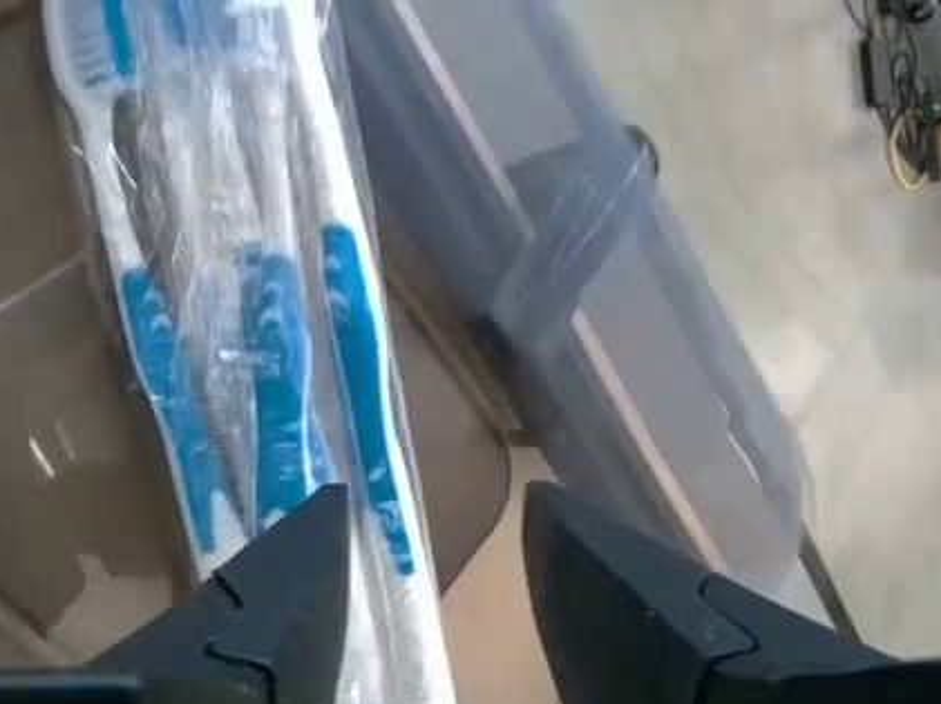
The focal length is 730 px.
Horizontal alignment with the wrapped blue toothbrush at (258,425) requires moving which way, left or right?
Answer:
left
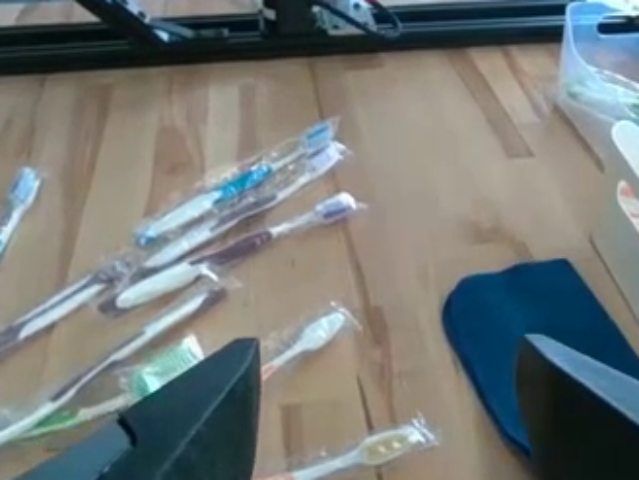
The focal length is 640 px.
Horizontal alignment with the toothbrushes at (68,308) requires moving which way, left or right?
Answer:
left
